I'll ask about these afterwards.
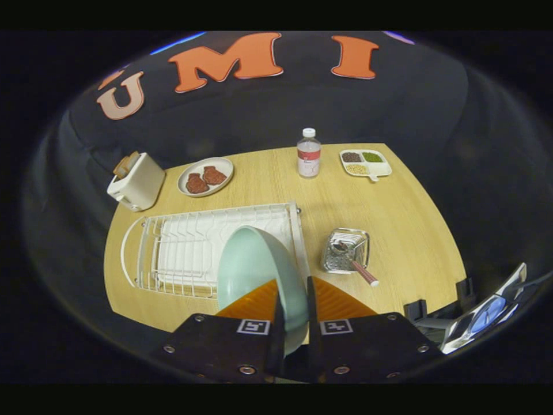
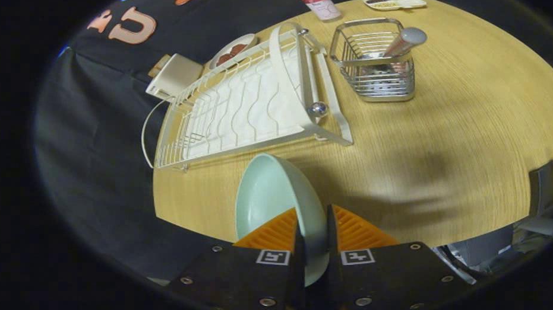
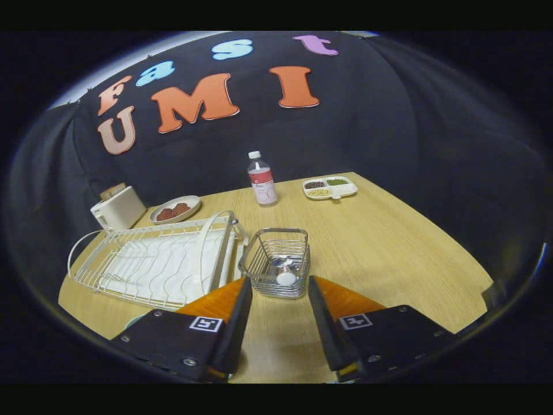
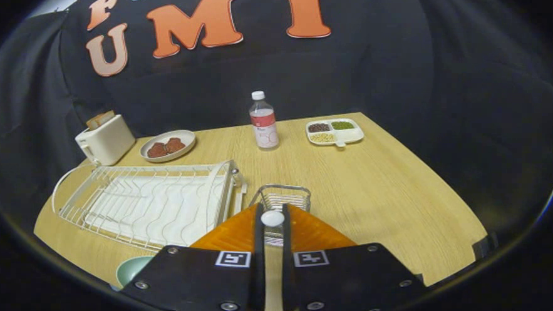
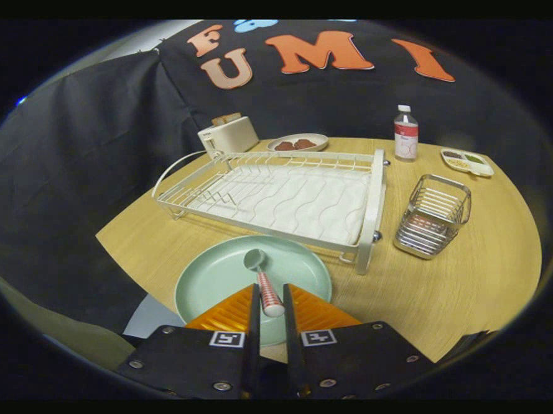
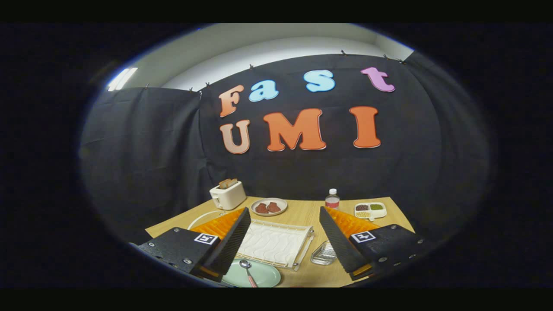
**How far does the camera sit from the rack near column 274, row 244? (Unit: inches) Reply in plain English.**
I'd say 17.0 inches.

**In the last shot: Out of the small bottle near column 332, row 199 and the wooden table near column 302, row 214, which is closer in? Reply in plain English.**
It's the small bottle.

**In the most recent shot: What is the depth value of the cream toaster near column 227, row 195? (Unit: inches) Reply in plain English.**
Maybe 27.6 inches.

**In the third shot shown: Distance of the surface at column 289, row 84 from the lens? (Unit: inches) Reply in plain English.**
It's 23.1 inches away.

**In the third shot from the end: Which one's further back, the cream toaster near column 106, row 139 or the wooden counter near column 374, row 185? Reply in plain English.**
The cream toaster, by depth.

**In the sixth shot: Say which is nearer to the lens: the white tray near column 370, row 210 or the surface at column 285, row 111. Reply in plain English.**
That would be the white tray near column 370, row 210.

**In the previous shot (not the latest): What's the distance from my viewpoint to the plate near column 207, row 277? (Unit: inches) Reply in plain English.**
Roughly 10.5 inches.

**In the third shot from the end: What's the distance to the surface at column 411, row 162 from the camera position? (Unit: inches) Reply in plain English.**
I'd say 16.3 inches.

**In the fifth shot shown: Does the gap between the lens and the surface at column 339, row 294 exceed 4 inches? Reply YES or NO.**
YES

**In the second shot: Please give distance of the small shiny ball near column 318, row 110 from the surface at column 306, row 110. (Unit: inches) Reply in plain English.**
It comes to 0.8 inches.

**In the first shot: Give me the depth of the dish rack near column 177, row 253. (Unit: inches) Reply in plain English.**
17.0 inches, roughly.

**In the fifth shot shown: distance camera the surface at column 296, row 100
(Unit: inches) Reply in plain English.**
Close to 28.1 inches.

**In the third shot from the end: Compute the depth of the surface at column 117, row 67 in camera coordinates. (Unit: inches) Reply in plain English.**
24.7 inches from the camera.

